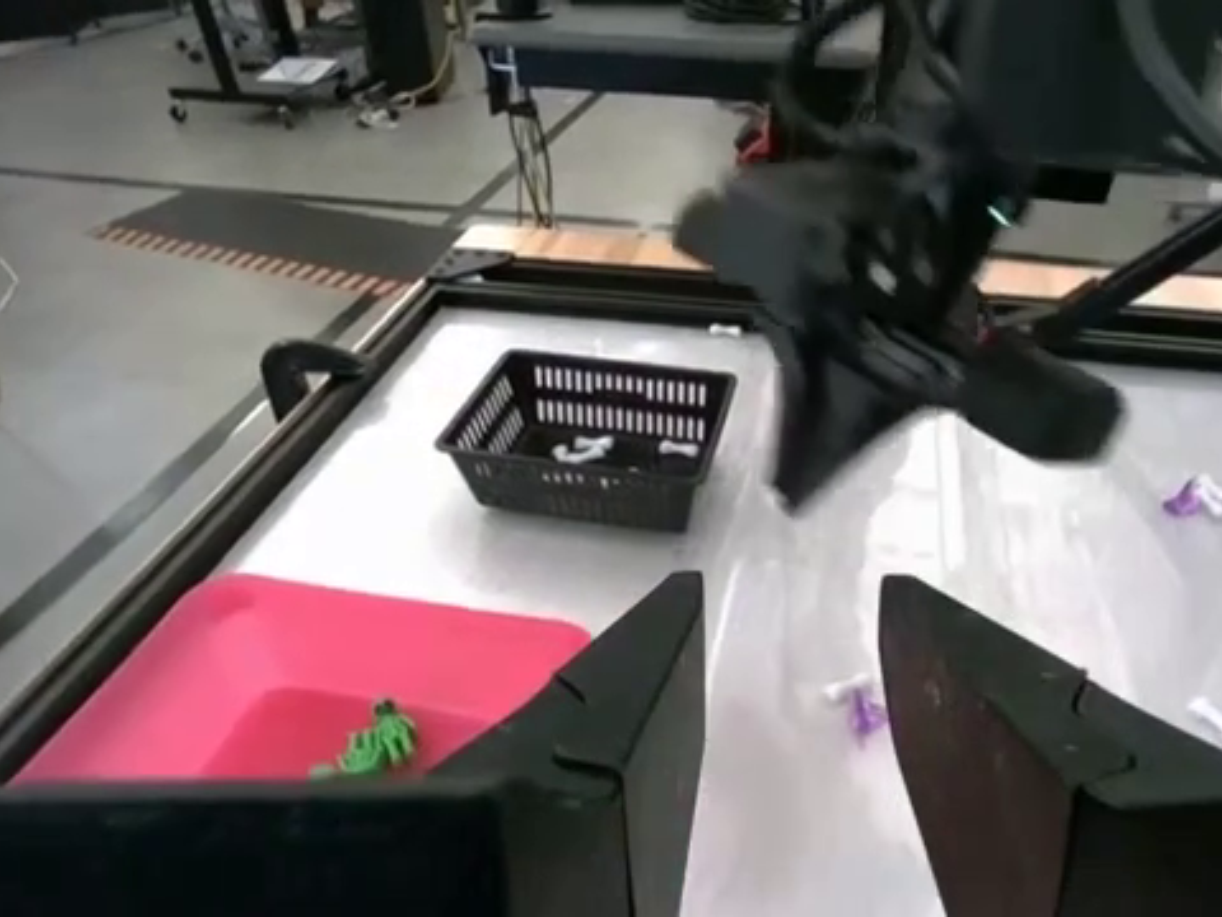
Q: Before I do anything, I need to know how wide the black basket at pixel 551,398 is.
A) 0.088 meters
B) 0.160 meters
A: B
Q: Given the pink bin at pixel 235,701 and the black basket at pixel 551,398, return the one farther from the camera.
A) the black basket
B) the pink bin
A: A
